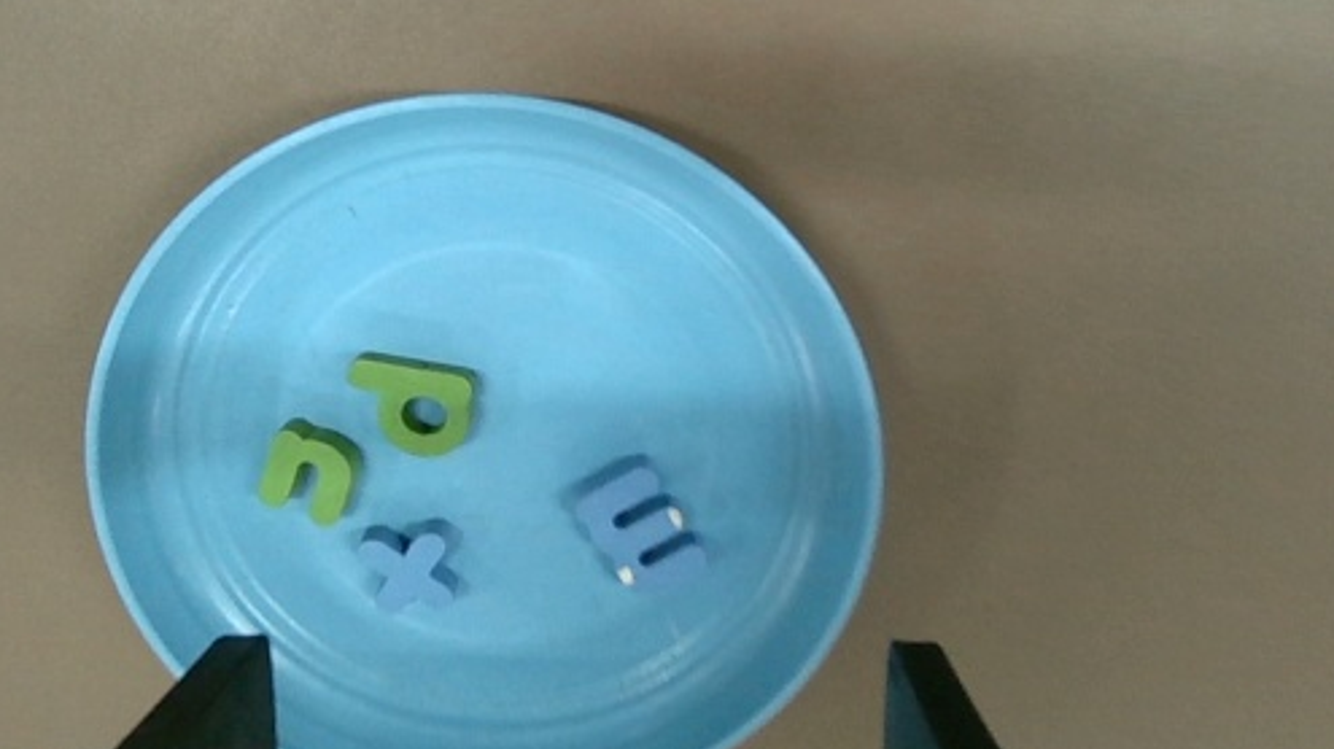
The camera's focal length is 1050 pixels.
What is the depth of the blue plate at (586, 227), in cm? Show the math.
True size ≈ 19.8 cm
Opposite edges: (184, 209), (790, 694)
Size in the image = √((790 - 184)² + (694 - 209)²) = 776 px
Distance from the camera = focal length · true size / size in the image = 1050 · 19.8 / 776 = 26.8 cm
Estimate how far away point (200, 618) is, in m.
0.281
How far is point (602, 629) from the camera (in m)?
0.299
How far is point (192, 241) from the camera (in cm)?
24.8
